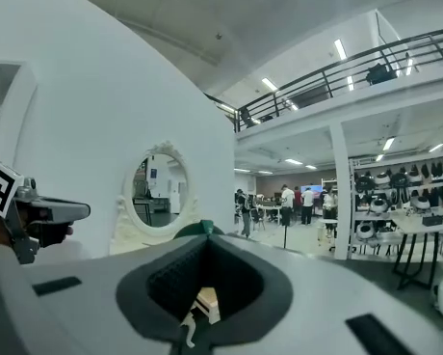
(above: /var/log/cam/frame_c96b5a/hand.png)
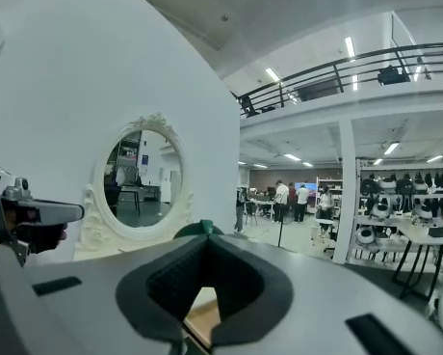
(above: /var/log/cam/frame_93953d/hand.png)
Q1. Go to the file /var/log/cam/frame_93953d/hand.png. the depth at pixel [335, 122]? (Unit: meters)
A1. 2.11

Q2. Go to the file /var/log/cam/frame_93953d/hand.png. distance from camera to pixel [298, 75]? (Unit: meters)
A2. 2.62

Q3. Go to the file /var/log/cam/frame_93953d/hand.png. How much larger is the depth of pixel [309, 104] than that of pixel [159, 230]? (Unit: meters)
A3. 1.53

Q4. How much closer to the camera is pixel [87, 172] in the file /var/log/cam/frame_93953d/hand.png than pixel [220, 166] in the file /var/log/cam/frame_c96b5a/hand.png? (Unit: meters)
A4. 0.95

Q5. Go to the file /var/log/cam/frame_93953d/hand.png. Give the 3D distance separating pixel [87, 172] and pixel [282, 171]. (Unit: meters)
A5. 6.04

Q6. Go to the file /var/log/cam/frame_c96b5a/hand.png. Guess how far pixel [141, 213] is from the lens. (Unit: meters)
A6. 0.99

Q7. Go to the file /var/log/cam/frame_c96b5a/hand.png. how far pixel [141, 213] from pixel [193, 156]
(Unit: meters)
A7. 0.64

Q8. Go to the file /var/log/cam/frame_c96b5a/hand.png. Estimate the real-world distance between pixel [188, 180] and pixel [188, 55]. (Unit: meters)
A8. 4.88

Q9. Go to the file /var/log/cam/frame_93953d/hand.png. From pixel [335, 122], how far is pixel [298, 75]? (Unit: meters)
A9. 1.42

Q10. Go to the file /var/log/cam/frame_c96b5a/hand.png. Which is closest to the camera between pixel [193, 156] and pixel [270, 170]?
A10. pixel [193, 156]

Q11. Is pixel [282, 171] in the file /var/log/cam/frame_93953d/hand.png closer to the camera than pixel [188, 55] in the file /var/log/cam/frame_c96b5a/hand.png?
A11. Nope.

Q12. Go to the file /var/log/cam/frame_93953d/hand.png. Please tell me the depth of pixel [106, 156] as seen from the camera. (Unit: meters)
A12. 0.57

